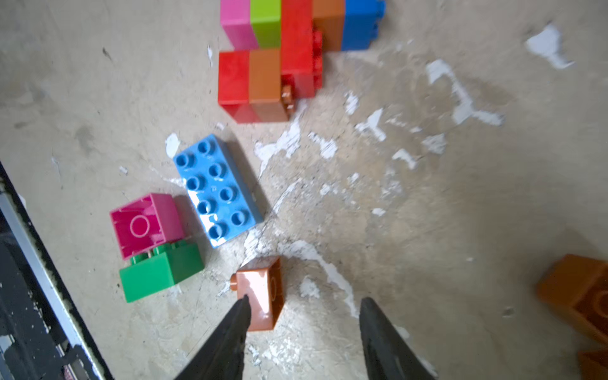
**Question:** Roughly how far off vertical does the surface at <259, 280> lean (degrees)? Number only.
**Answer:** 90

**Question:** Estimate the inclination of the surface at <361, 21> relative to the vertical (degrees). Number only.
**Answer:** 3

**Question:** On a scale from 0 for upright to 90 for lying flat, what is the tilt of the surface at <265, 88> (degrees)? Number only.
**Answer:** 90

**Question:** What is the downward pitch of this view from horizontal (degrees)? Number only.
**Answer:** 84

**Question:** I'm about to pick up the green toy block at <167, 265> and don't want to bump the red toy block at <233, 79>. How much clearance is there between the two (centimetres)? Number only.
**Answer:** 8.5

